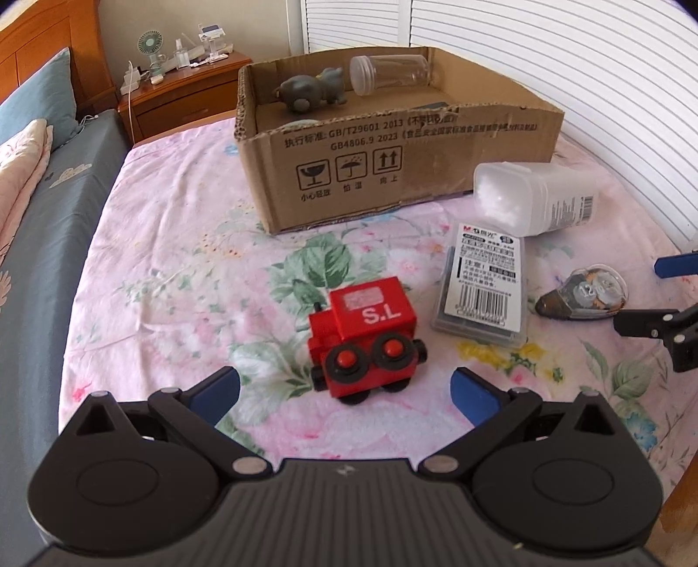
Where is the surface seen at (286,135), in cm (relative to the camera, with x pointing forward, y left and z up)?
(16.2, 3.3, 8.7)

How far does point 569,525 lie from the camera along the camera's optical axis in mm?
35

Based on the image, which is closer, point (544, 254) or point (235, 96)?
point (544, 254)

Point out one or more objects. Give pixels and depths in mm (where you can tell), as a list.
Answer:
- cardboard box (392,152): 190 mm
- blue pillow (39,99)
- clear correction tape dispenser (583,296)
- white plastic container (532,198): 170 mm
- wooden nightstand (183,87): 789 mm
- clear jar (391,74)

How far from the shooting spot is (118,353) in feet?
0.549

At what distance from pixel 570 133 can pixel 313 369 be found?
0.570 m

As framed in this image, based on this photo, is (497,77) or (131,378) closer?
(131,378)

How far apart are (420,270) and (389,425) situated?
0.315 feet

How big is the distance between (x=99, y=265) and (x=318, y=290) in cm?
19.1

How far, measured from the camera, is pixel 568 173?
7.30 inches

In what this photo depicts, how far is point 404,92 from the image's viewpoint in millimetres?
350

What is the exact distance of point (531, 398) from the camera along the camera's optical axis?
8.4 cm

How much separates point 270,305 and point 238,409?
64 millimetres

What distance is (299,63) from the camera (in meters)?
0.319

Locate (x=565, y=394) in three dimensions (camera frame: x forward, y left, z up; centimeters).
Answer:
(14.3, -12.1, -5.6)

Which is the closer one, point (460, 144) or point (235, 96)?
point (460, 144)

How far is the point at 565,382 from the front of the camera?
0.148 meters

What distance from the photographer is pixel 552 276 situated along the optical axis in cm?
19.2
